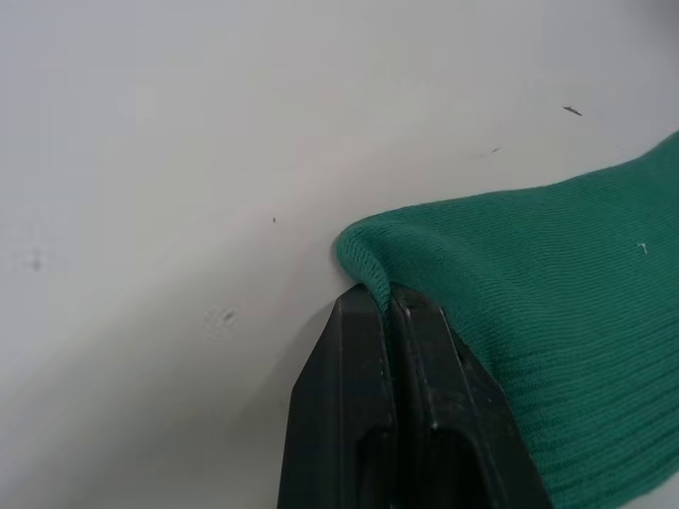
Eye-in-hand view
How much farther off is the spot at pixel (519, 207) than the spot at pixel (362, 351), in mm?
49 mm
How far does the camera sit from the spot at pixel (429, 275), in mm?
97 mm
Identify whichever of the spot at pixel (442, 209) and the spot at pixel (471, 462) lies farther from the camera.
the spot at pixel (442, 209)
